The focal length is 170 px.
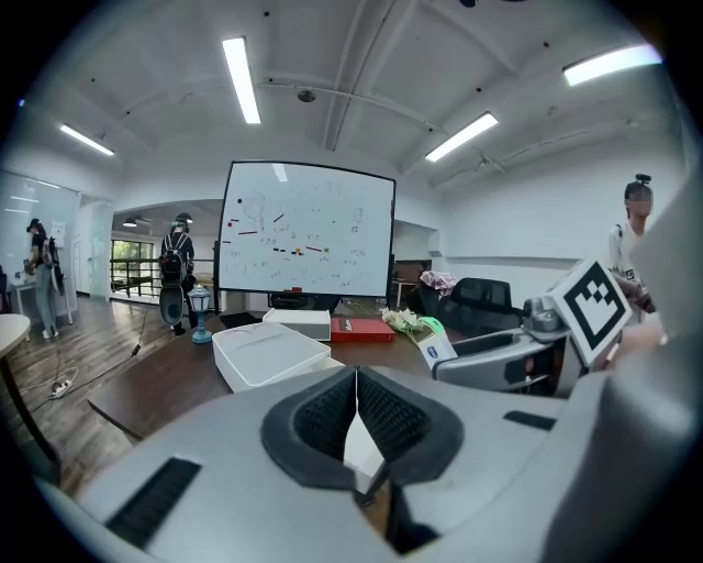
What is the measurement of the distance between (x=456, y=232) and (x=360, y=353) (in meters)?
3.759

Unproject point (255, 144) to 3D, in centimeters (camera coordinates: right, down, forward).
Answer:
(-186.8, -265.1, 235.8)

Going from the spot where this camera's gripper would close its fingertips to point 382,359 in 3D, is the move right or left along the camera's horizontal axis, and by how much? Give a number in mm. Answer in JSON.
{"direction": "right", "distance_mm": 86}

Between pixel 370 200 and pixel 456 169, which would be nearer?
pixel 370 200

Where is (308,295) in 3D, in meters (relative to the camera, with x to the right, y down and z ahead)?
(-0.297, 0.085, 1.077)

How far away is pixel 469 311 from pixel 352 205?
3.259ft

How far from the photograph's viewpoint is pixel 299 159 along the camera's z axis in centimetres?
265.4

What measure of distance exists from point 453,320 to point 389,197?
3.073 feet

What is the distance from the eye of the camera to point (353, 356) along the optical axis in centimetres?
49.7

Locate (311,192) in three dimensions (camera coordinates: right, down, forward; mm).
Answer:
(-274, -595, 1004)

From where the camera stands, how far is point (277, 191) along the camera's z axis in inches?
37.66

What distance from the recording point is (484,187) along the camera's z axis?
2452 mm

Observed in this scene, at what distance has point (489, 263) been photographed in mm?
2582

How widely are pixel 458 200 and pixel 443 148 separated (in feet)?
5.552

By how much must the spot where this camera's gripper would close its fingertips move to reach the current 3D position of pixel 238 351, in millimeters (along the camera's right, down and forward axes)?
(-257, 97, 196)

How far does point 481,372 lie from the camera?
10.7 cm

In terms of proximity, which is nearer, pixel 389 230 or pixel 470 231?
pixel 389 230

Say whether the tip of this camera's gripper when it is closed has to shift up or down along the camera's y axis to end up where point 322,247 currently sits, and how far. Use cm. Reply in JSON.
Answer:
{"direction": "up", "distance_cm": 28.0}

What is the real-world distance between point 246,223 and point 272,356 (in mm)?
977

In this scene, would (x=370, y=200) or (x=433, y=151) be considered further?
(x=433, y=151)

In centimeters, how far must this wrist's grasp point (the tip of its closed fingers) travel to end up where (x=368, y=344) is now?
51.0

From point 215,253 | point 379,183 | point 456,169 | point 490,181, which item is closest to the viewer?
point 215,253

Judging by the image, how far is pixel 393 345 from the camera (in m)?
0.585

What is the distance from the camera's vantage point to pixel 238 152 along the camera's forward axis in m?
2.300

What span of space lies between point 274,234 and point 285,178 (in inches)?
15.36

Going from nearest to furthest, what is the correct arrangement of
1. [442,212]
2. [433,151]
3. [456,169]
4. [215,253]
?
[215,253], [433,151], [456,169], [442,212]

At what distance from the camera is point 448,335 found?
2.277ft
